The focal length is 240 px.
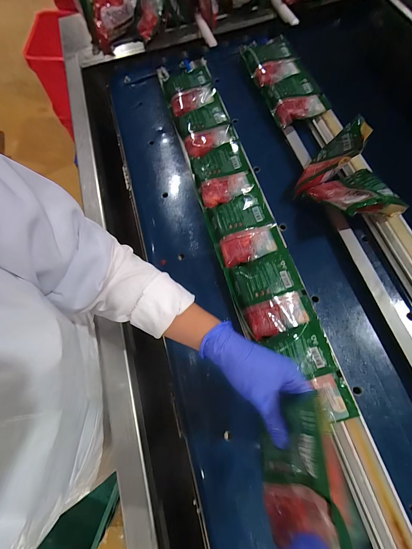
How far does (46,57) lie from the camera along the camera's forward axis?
3.196ft

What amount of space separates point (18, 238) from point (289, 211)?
0.470m

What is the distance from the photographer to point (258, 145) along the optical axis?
580 millimetres

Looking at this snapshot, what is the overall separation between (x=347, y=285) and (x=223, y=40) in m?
0.817

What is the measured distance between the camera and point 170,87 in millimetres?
642

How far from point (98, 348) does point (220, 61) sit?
778 mm

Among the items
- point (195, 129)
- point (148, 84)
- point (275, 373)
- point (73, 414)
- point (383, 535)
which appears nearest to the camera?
point (73, 414)

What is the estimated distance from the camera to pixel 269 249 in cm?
46.2

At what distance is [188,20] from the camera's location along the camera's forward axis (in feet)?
2.292

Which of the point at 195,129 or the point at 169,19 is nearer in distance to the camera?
the point at 195,129

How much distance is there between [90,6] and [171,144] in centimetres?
46.1

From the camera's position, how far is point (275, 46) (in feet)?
2.222

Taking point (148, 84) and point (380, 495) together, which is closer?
point (380, 495)

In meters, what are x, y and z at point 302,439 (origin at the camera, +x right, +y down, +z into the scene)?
(0.092, 0.156, 0.228)

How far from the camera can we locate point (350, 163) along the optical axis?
1.644 ft

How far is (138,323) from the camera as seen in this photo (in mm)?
303

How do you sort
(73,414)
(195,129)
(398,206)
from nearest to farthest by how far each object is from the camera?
(73,414)
(398,206)
(195,129)

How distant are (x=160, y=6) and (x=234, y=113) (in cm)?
36.6

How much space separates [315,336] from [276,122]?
0.505 m

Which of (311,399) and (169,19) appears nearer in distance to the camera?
(311,399)

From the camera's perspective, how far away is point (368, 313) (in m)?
0.433

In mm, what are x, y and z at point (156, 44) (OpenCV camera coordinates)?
(-149, -690, 721)

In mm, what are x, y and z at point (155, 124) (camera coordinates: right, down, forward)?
(-129, -384, 615)
